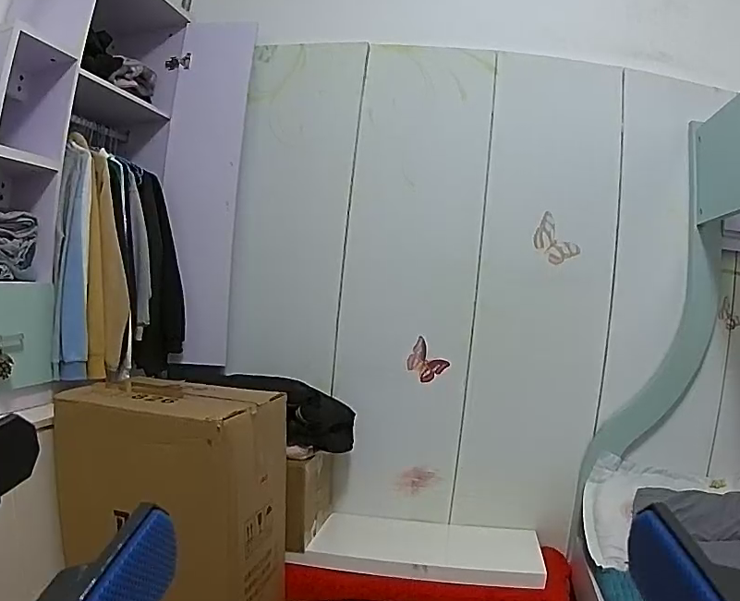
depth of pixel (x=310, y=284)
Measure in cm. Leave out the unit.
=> 169.9
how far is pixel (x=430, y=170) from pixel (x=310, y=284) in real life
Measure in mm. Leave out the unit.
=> 487
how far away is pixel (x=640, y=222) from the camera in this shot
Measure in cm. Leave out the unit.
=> 151.5
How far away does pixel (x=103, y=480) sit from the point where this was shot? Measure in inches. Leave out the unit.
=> 41.1
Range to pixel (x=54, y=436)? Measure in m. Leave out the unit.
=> 1.071
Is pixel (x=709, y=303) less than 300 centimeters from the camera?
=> Yes
